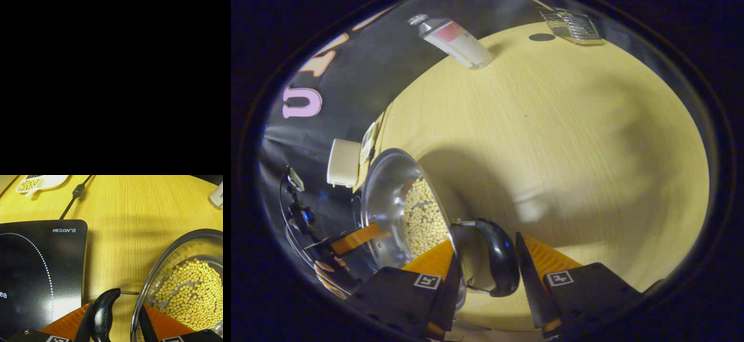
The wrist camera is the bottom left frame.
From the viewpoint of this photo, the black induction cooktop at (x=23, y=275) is 14 cm away.
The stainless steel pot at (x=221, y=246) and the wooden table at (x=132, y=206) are 19 cm apart.
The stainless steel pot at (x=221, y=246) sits 16 cm from the camera.
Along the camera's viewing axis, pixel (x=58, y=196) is 23 cm out.
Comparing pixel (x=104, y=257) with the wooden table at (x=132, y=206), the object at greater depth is the wooden table at (x=132, y=206).
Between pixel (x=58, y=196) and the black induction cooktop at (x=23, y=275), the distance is 20 cm.
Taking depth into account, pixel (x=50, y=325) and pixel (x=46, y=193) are 29 cm apart.
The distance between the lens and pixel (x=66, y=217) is 22 cm.
